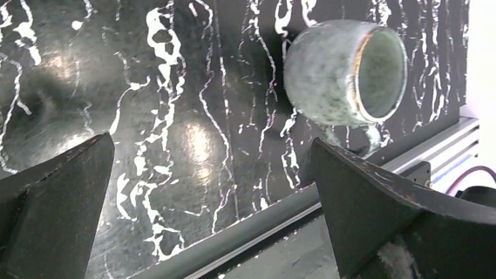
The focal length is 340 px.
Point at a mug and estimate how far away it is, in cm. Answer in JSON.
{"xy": [345, 65], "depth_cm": 26.2}
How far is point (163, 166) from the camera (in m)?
0.272
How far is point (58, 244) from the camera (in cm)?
9.8
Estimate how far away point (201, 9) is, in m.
0.276
